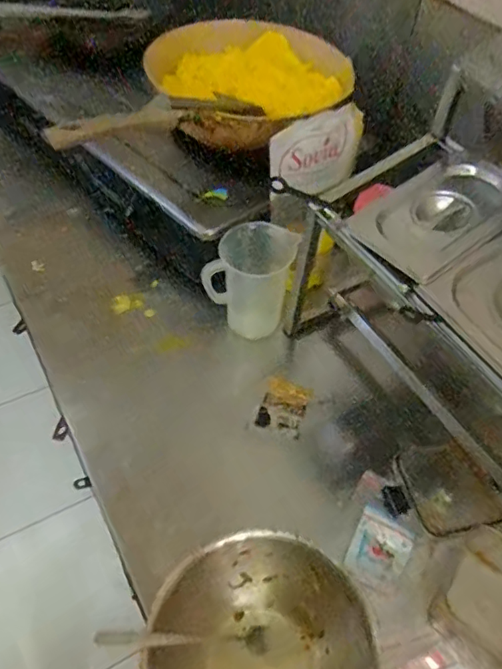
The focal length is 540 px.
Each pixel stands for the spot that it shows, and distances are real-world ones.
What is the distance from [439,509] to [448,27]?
618 millimetres

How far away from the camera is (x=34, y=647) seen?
1.202 metres

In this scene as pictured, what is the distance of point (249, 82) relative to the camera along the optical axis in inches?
31.12

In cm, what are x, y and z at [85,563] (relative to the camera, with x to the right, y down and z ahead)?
(-40.0, 55.5, 130.0)

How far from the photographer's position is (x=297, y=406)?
0.681 metres

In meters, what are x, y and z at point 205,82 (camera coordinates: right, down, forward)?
(-0.066, -0.370, 0.788)

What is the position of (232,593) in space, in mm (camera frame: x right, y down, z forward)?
(-18, 250, 519)

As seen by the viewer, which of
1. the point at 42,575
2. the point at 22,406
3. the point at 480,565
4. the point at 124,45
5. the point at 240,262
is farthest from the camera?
the point at 22,406

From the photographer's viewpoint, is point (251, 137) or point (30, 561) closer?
point (251, 137)

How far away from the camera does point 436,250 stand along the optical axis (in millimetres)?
511

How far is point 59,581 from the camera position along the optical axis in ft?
4.205

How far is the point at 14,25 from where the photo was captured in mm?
933

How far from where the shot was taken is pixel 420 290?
495 millimetres

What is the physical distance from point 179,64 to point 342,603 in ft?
2.482

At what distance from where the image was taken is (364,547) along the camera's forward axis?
567 millimetres

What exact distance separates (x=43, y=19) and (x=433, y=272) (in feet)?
2.657

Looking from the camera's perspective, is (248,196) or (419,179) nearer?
(419,179)

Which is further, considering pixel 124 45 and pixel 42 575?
pixel 42 575

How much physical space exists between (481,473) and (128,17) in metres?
0.925

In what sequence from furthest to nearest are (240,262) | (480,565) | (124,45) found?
(124,45) > (240,262) > (480,565)

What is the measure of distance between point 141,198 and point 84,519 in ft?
3.029

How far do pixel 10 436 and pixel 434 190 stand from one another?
134.1cm

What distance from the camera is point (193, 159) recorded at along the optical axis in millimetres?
731
